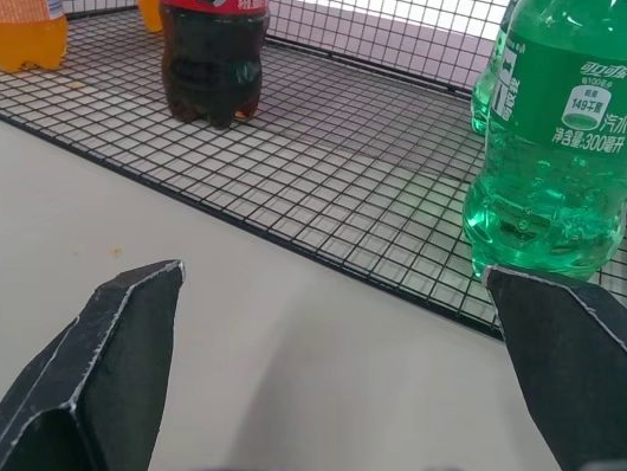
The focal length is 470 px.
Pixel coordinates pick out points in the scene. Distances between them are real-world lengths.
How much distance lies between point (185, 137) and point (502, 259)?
7.44 inches

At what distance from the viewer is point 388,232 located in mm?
226

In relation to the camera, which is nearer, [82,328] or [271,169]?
[82,328]

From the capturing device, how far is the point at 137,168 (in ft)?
0.784

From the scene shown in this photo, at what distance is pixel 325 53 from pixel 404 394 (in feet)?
1.240

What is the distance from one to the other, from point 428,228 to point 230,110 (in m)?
0.142

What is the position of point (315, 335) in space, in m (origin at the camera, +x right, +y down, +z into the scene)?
(0.001, 0.036, 0.169)

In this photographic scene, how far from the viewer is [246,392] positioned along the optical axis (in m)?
0.148

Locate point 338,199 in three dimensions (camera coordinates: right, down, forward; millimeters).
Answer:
(13, -19, 245)

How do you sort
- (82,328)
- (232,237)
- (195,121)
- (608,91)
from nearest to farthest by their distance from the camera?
(82,328) → (608,91) → (232,237) → (195,121)

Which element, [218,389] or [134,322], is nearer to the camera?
[134,322]

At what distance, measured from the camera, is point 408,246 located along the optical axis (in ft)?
0.716

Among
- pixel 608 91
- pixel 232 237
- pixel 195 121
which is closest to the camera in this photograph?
pixel 608 91

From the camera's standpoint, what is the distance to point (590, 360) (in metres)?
0.073

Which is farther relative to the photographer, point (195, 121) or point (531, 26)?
point (195, 121)

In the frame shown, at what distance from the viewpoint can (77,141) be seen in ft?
0.824

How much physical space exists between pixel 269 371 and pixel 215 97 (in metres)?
0.181

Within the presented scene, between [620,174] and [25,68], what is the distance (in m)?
0.364

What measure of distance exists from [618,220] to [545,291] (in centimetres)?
12.2

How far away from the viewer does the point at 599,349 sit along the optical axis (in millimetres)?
71

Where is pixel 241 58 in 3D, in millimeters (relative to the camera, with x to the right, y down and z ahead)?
(-42, -105, 273)

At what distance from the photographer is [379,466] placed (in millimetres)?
134

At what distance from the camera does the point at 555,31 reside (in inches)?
5.86
